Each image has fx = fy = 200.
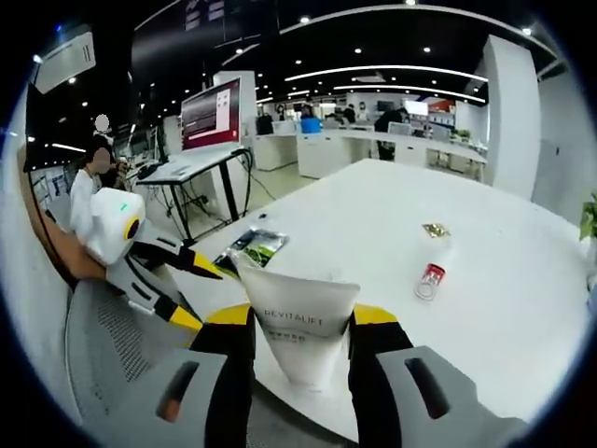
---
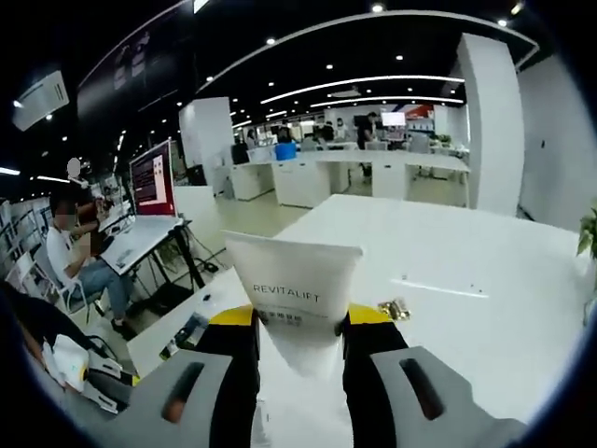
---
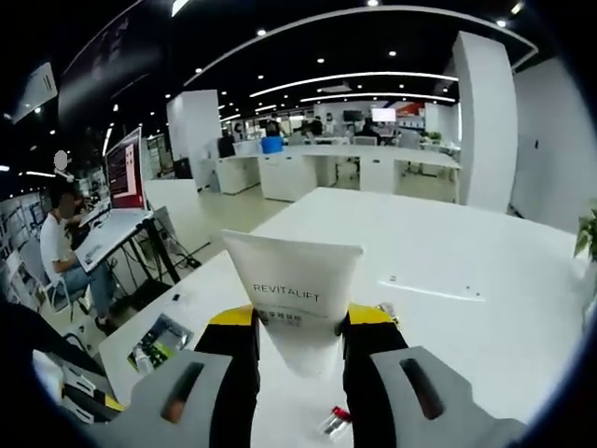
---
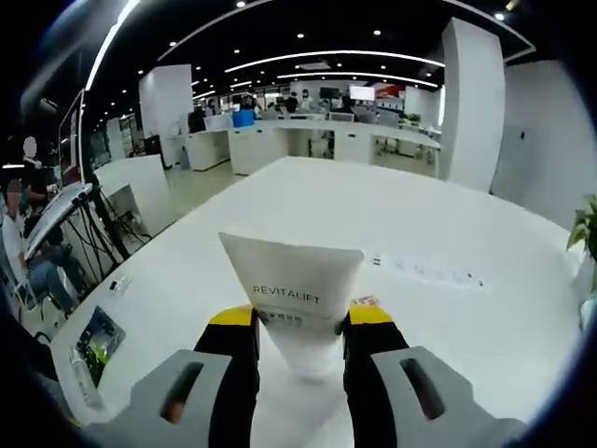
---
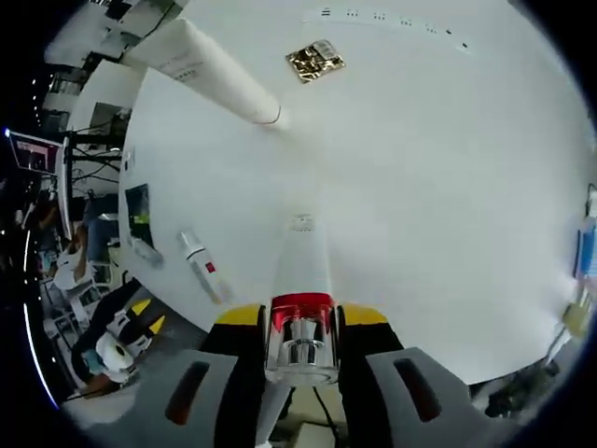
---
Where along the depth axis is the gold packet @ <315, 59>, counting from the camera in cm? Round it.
19
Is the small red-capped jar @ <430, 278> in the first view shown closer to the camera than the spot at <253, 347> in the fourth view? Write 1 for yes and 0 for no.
0
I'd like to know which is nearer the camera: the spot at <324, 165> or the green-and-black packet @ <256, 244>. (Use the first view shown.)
green-and-black packet @ <256, 244>
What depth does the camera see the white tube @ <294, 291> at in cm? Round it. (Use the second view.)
8
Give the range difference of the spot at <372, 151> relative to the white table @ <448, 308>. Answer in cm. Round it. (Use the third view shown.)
213
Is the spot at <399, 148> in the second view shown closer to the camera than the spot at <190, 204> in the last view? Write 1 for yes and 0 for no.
0
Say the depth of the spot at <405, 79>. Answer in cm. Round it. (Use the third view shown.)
386
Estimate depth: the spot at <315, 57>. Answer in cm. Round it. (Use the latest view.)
19
